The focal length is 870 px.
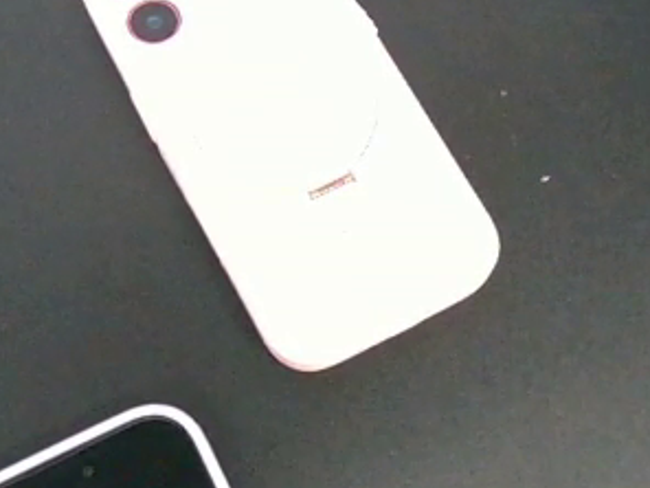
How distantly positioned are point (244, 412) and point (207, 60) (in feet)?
0.353

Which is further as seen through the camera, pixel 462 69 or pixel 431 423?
pixel 462 69

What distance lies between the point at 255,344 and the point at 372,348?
1.33 inches

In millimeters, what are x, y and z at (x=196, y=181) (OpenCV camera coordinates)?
(-37, -18, 258)

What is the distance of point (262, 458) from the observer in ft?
0.786

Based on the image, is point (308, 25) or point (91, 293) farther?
point (308, 25)

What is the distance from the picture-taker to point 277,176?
0.851 ft

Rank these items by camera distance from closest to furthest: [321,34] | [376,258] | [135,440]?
1. [135,440]
2. [376,258]
3. [321,34]

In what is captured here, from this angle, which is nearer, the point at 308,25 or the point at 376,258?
the point at 376,258

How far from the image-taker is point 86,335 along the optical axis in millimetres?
251

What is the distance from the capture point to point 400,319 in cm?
24.9

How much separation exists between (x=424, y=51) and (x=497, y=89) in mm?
27

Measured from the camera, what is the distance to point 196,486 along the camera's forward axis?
227 millimetres

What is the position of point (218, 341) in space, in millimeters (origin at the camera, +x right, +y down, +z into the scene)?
(-30, 28, 251)

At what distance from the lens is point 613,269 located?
261 millimetres

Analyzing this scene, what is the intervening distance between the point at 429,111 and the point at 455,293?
63mm

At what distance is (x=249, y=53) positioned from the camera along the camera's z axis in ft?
0.898

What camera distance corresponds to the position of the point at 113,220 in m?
0.263

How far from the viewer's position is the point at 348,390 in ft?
0.809

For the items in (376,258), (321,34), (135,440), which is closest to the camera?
(135,440)

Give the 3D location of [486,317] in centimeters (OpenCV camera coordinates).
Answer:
(4.9, 2.2, 25.5)

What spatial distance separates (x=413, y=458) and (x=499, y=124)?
111mm

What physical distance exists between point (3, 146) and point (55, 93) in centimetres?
2.3
